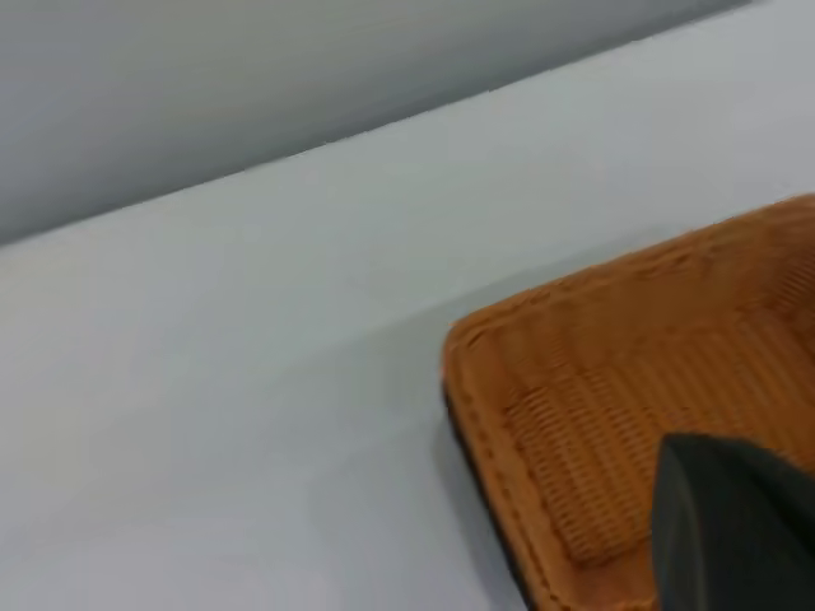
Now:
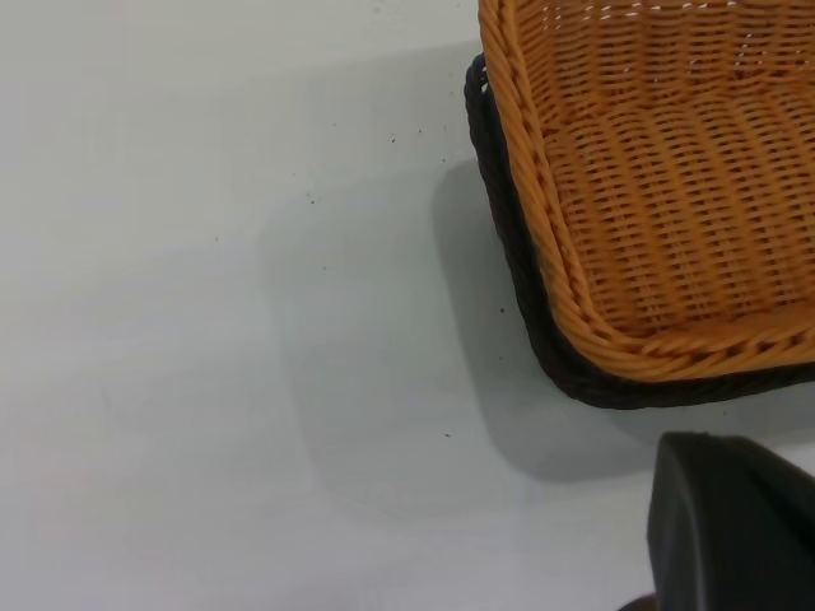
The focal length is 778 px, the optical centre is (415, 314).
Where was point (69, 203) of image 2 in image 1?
[155, 512]
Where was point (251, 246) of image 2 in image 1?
[300, 522]
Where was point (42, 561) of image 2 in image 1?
out of view
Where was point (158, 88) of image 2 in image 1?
[206, 398]
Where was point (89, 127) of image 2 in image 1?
[159, 443]
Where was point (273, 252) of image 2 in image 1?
[317, 524]
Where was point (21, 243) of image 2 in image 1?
[125, 556]
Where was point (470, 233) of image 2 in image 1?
[466, 477]
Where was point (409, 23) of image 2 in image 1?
[389, 302]
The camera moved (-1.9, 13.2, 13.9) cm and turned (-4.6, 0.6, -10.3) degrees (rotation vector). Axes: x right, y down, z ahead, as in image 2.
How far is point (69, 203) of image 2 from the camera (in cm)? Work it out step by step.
Match in image 1: (155, 512)
Lens distortion: small
With the camera's turn undone = (155, 512) rotated by (4.6, -0.6, 10.3) degrees = (124, 398)
Disparity in y = 398 − 203 = 195 px
Pixels from centre = 398 − 314 = 84 px
Depth = (focal length × move down − pixels from centre × move ahead) / disparity = (778 × 13.2 − 84 × 13.9) / 195 = (10269.6 − 1167.6) / 195 = 9102 / 195 = 46.7 cm
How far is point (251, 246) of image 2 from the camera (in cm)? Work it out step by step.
Match in image 1: (300, 522)
Lens distortion: small
With the camera's turn undone = (300, 522) rotated by (4.6, -0.6, 10.3) degrees = (264, 433)
Disparity in y = 433 − 246 = 187 px
Pixels from centre = 433 − 314 = 119 px
Depth = (focal length × move down − pixels from centre × move ahead) / disparity = (778 × 13.2 − 119 × 13.9) / 187 = (10269.6 − 1654.1) / 187 = 8615.5 / 187 = 46.1 cm
